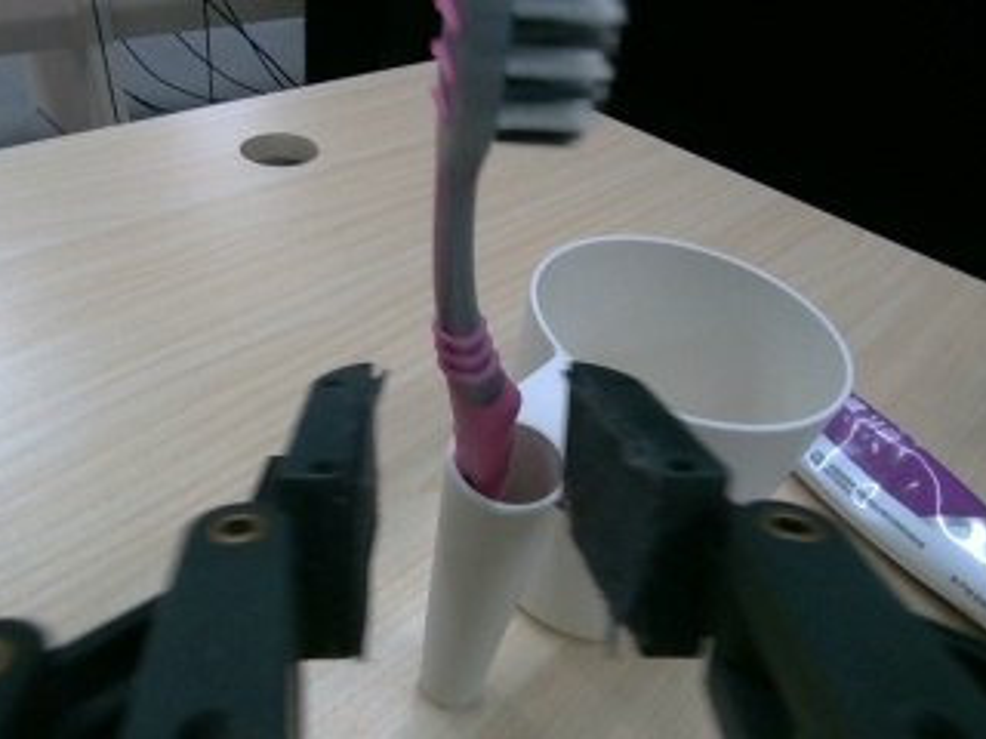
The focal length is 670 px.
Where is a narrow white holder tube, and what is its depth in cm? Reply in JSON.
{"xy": [488, 531], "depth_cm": 11.9}
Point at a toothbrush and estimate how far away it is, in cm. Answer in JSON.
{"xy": [506, 90], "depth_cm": 7.3}
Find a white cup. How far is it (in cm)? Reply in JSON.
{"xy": [648, 306], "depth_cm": 19.5}
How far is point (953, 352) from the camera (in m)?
0.336
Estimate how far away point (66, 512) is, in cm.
21.4
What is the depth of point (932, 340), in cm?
34.2
